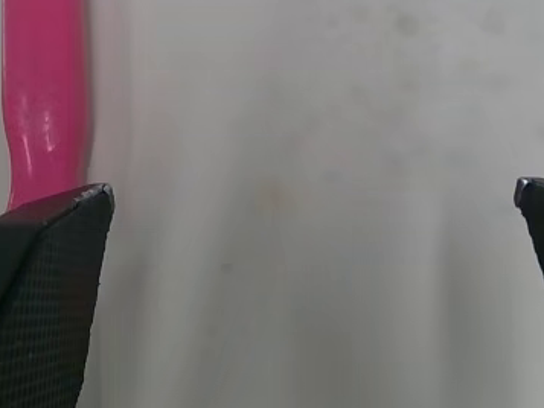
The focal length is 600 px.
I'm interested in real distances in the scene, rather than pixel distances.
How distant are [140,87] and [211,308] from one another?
0.210 feet

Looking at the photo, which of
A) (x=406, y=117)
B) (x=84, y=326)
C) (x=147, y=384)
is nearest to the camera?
(x=84, y=326)

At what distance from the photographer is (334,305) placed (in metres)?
0.150

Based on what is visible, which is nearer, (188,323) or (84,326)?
(84,326)

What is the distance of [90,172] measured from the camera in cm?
15.6

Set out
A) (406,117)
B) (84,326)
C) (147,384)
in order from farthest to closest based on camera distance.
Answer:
(406,117)
(147,384)
(84,326)

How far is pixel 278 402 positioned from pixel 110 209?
0.067 m

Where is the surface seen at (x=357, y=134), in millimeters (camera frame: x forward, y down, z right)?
(164, -19, 23)

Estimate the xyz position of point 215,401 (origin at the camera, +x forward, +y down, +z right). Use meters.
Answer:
(0.143, 0.045, -0.013)

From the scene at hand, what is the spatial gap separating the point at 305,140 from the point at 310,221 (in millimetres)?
23

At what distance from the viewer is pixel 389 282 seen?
15.2 cm

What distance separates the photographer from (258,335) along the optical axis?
0.148 meters

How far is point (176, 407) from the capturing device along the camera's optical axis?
5.60 inches

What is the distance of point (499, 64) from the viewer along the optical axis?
0.172 meters

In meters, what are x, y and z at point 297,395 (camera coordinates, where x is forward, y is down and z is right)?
(0.143, 0.044, 0.006)

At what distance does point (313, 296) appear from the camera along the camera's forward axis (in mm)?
151

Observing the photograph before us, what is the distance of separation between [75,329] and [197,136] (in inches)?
3.39

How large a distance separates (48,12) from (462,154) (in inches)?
4.60

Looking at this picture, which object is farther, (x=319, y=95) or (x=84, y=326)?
(x=319, y=95)

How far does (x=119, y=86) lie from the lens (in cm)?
16.4

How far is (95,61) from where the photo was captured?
166 millimetres

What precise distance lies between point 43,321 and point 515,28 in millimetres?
159

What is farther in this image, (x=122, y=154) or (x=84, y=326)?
(x=122, y=154)
